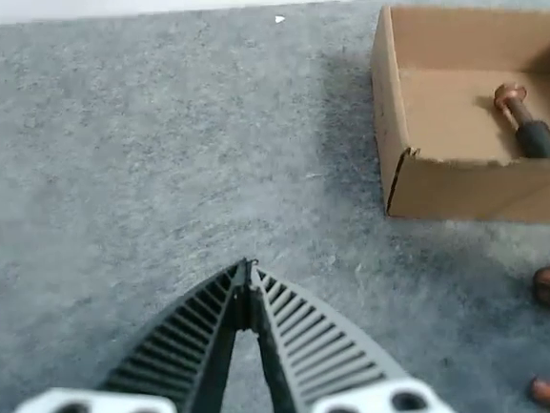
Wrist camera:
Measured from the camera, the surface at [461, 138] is 284 millimetres away.
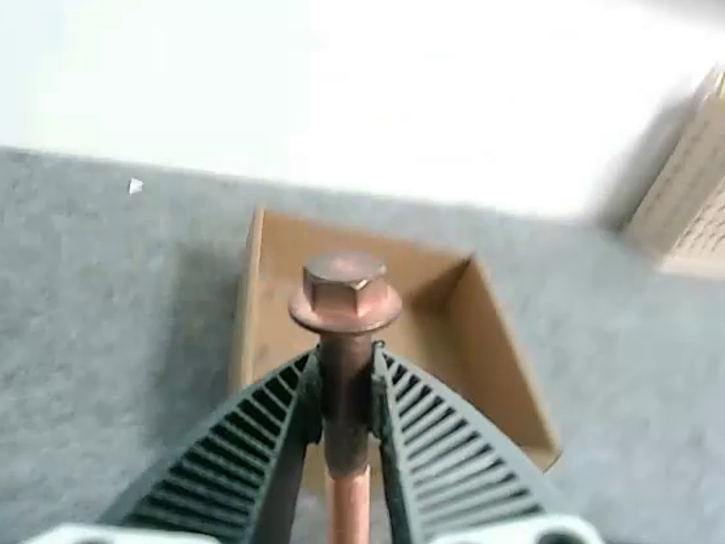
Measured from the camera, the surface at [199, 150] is 455 millimetres away.
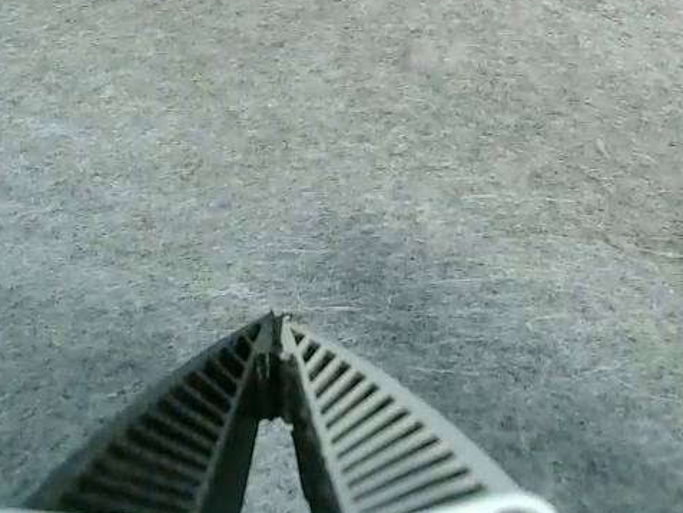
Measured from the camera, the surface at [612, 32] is 338 millimetres away.
